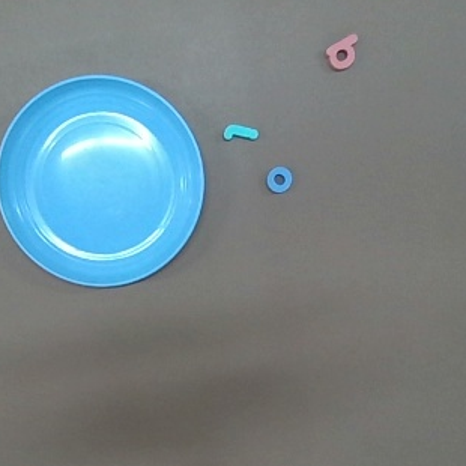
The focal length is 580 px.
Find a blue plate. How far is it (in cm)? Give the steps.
Pixel: (98, 164)
Edge pixels: (100, 75), (100, 286)
Apparent size = 286 − 75 = 211 px
Physical size ≈ 19.7 cm
Distance from the camera = focal length × physical size / apparent size = 580 × 19.7 / 211 = 54.2 cm
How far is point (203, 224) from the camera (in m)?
0.586
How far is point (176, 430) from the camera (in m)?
0.626
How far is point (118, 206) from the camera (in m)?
0.575
